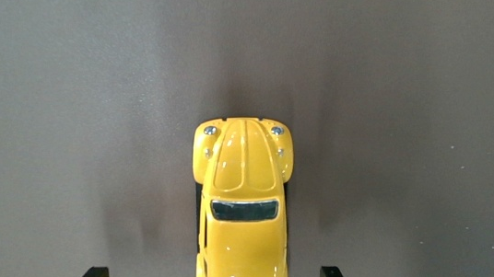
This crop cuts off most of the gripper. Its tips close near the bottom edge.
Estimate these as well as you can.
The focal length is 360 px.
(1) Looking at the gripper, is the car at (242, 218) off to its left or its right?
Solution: Right
